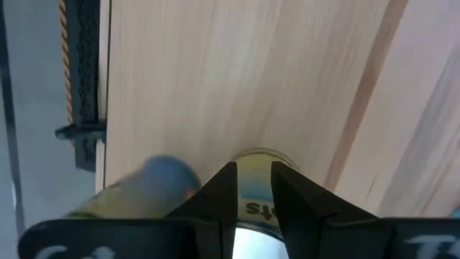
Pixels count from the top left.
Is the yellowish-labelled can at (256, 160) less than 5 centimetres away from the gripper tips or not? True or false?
false

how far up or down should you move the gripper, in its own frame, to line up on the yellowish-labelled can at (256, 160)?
down by 2.8 centimetres

